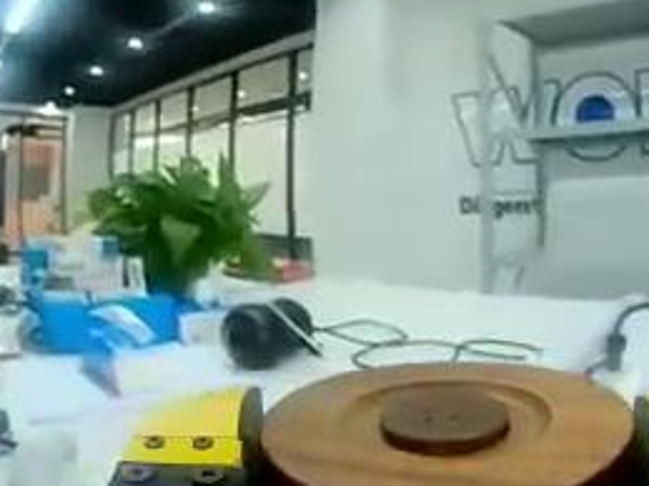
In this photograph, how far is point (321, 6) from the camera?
362.9 cm

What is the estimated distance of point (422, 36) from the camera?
3241 mm

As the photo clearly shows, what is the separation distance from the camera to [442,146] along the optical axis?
125.18 inches

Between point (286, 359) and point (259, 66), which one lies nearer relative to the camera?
point (286, 359)

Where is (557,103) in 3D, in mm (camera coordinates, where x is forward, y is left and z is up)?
(2589, -1248, 741)

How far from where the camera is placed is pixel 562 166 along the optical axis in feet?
8.456

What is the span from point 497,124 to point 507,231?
0.608 metres

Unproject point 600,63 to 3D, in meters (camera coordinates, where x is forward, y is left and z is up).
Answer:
(2.381, -1.423, 0.924)

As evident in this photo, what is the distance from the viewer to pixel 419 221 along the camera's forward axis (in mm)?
3332

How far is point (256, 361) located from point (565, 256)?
2.489 feet

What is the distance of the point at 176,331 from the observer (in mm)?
818

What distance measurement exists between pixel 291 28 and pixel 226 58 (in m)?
1.152

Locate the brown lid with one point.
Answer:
(449,469)

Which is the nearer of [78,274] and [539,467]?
[539,467]

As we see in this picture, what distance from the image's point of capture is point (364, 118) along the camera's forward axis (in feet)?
11.027

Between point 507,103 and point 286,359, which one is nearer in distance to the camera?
point 286,359

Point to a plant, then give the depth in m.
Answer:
[181, 219], 0.897 m

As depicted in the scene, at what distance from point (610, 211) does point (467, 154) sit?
82.00 inches

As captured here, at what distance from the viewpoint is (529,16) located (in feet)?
6.918
